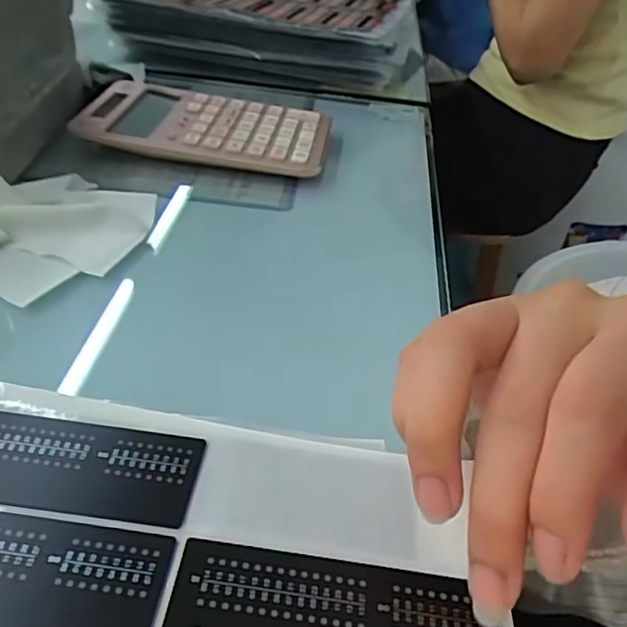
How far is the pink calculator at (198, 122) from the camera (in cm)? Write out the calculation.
Endpoints: (80, 110), (325, 150)
Physical size ≈ 18.6 cm
Size in pixels = sqrt((325 - 80)^2 + (150 - 110)^2) = 248 px
Focal length ≈ 620 px
Distance from the camera = focal length * physical size / size in pixels = 620 * 18.6 / 248 = 46.5 cm
